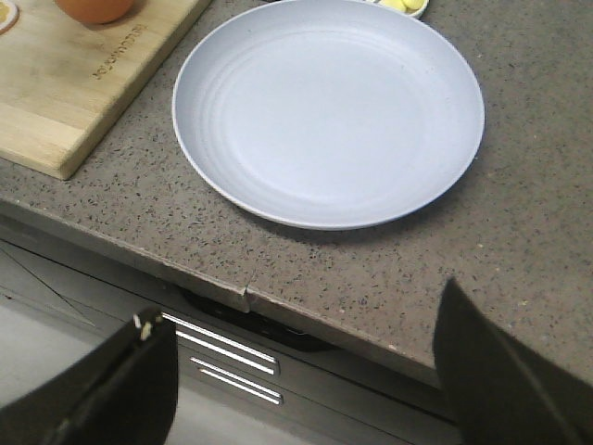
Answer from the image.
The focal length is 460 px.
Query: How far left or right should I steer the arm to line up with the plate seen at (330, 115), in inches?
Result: Right 0.9 inches.
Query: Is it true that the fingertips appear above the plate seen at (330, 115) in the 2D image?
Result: No.
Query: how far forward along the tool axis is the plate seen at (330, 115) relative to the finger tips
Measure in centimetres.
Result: ~26.8 centimetres.
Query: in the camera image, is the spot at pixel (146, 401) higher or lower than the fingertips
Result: Lower.
